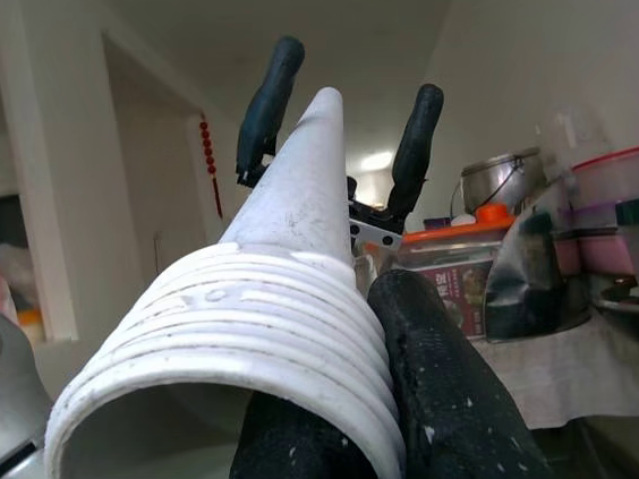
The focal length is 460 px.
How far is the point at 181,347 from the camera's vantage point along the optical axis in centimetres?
6.1

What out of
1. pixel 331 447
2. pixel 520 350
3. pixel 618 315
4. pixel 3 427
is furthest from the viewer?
pixel 520 350

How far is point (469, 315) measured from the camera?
1.040m

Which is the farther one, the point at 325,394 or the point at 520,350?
the point at 520,350

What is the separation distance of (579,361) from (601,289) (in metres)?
0.180

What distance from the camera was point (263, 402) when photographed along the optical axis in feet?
0.205

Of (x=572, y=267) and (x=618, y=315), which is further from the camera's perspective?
(x=572, y=267)

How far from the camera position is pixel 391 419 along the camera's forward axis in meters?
0.060

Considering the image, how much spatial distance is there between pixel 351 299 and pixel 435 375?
1.7 cm

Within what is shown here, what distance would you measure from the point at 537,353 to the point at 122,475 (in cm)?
107.3

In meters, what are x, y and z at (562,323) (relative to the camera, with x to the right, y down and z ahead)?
(0.547, 0.188, 1.019)

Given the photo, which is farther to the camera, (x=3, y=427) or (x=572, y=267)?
(x=572, y=267)

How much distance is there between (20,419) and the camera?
291 millimetres

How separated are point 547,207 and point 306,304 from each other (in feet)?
3.643

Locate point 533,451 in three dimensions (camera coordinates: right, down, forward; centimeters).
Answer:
(2.8, 2.8, 6.0)

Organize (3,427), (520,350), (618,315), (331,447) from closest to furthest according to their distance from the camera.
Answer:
1. (331,447)
2. (3,427)
3. (618,315)
4. (520,350)

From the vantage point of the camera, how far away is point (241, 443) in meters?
0.062

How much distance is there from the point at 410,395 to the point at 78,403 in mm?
43

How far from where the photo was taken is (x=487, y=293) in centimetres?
101.8

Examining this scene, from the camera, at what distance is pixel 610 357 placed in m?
0.961

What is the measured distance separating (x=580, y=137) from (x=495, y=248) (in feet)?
1.460

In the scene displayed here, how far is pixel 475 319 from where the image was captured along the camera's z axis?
1.037 metres

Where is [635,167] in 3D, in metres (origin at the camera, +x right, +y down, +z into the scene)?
(0.725, -0.166, 1.042)
